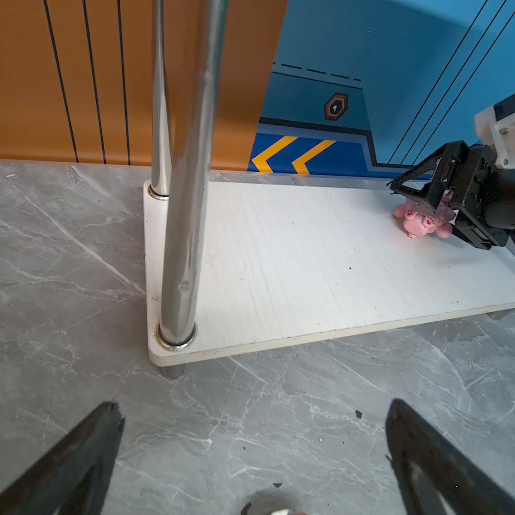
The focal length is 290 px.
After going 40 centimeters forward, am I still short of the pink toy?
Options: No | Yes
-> No
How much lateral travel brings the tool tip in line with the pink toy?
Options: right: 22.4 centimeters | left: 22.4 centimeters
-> right: 22.4 centimeters
